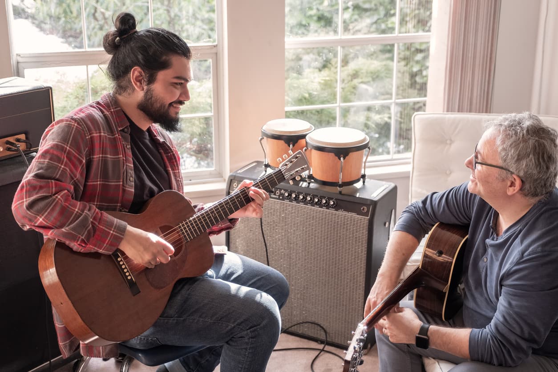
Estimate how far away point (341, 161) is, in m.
2.570
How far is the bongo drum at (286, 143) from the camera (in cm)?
268.9
